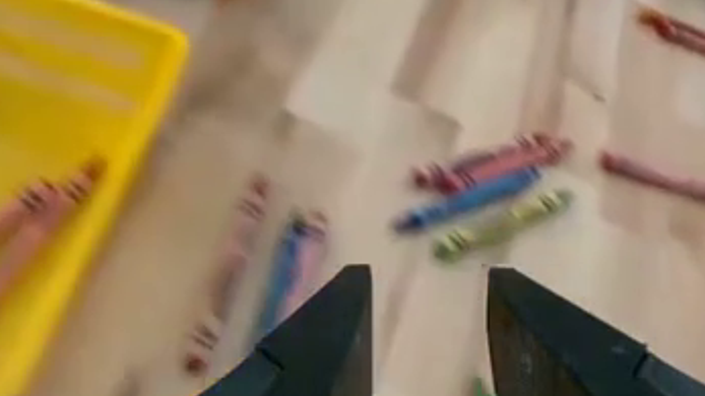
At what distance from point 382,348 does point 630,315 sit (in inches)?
5.21

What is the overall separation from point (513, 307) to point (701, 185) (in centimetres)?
34.4

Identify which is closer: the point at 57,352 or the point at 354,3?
the point at 57,352

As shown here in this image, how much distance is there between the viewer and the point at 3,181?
26.6 centimetres

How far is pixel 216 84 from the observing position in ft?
1.068

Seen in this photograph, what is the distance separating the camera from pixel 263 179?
0.304 meters

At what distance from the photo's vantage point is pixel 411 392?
270 millimetres

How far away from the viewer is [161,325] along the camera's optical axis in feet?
0.841

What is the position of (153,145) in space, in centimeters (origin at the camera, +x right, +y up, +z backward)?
(-8.9, 2.4, -29.8)

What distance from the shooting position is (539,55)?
0.409 m

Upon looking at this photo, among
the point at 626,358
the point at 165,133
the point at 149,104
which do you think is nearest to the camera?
the point at 626,358

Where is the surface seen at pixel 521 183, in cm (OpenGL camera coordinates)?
(8.8, 0.7, -34.0)

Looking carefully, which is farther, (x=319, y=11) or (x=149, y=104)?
(x=319, y=11)

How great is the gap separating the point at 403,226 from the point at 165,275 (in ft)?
0.358

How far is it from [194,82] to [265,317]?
126 mm

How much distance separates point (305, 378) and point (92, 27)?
0.233m

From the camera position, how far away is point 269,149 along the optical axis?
0.314m

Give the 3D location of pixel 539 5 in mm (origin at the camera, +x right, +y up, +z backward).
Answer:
(127, 131, -438)

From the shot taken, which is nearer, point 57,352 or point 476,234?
point 57,352

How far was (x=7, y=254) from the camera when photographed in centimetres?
24.7

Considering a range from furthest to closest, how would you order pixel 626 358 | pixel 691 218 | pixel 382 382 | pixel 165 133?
pixel 691 218, pixel 165 133, pixel 382 382, pixel 626 358

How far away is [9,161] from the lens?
27.2 centimetres

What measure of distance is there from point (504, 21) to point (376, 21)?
0.091 meters
